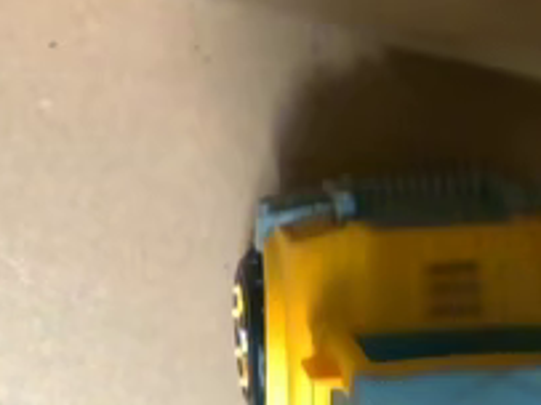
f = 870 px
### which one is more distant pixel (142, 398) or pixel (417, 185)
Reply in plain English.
Looks like pixel (142, 398).

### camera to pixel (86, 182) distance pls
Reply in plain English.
Around 18.0 centimetres.

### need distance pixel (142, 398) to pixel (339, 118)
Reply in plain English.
The distance is about 7.3 centimetres.

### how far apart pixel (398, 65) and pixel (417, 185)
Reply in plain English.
Looks like 3.5 centimetres.

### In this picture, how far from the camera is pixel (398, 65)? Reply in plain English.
That's 18.4 centimetres.

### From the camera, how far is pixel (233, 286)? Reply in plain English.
Roughly 18.6 centimetres.

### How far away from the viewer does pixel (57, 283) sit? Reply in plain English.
Looks like 18.2 centimetres.

